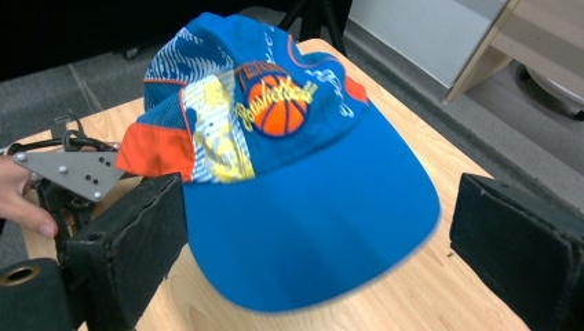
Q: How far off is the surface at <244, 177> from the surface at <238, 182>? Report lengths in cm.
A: ~0.6 centimetres
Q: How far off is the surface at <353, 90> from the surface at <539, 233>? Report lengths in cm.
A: ~14.5 centimetres
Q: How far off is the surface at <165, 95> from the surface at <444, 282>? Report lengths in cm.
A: ~37.4 centimetres
